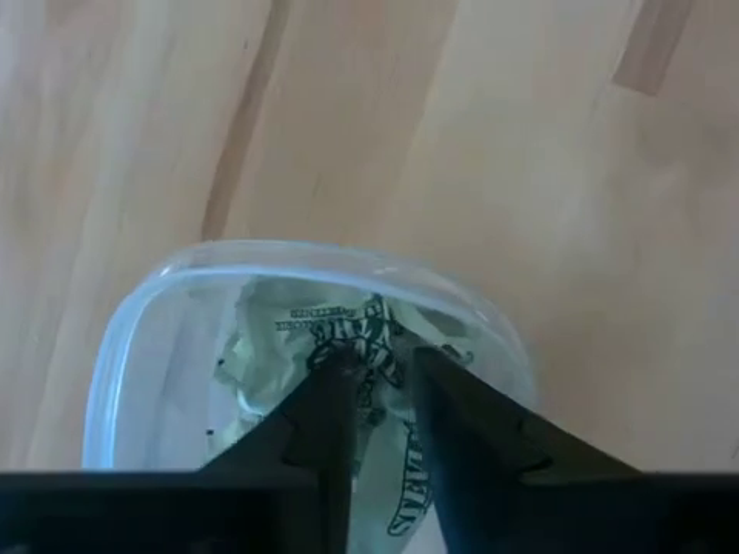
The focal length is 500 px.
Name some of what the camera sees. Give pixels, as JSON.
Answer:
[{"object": "clear tub", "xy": [151, 370]}]

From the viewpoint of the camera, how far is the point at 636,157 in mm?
132

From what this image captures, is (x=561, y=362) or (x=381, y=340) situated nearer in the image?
(x=381, y=340)

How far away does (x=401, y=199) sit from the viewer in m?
0.139

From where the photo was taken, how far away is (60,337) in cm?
15.3

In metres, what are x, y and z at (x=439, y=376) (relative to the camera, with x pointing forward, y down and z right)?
(0.090, 0.018, 0.012)

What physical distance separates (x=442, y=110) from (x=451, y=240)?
0.115 feet

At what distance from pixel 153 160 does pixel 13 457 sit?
0.112 m

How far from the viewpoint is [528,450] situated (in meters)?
0.064

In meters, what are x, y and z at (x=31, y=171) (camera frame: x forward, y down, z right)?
(0.148, -0.033, -0.105)

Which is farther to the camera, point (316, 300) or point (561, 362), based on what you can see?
point (561, 362)

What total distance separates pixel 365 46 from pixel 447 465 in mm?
108

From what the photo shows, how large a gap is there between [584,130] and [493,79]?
0.088 ft

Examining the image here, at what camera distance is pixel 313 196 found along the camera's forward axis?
141 millimetres

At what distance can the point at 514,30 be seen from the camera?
13.1 centimetres

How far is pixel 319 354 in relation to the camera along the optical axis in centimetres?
11.2

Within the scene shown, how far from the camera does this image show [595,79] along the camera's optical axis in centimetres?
13.1
